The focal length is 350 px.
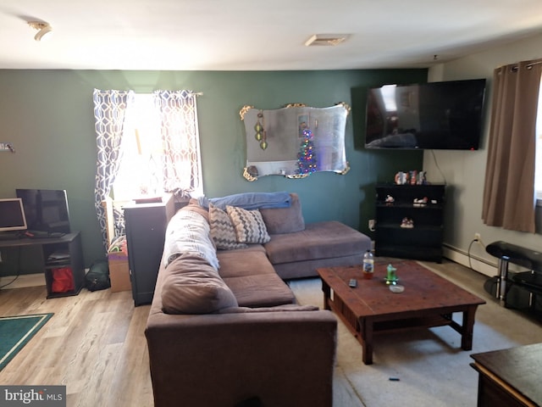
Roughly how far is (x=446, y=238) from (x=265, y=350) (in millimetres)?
3477

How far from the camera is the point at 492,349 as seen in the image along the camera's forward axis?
2.47 m

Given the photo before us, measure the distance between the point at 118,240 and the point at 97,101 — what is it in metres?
1.50

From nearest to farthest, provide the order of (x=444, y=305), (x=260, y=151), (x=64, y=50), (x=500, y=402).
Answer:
(x=500, y=402) < (x=444, y=305) < (x=64, y=50) < (x=260, y=151)

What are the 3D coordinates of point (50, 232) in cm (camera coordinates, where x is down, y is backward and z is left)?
(30, -360, 227)

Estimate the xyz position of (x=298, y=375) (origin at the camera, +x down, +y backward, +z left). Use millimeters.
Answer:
(831, -1696, -133)

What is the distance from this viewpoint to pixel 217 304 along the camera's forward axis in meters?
1.69

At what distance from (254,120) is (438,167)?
2.40 meters

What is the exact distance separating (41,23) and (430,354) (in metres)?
3.40

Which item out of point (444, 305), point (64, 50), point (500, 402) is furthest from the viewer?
point (64, 50)

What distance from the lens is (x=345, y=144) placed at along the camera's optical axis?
4.52m

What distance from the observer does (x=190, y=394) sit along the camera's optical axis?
1.64 meters

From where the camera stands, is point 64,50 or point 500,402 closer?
point 500,402

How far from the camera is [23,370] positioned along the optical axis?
238 cm

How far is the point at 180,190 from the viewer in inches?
158

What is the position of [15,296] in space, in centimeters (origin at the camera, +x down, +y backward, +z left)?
(95, -359, 262)

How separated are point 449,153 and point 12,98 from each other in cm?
491

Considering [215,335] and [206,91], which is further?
[206,91]

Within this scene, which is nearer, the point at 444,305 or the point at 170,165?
the point at 444,305

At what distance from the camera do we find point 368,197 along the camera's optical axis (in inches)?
184

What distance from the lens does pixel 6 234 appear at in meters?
3.58

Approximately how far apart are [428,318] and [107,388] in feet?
7.39

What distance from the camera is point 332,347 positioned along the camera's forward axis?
1.67 metres
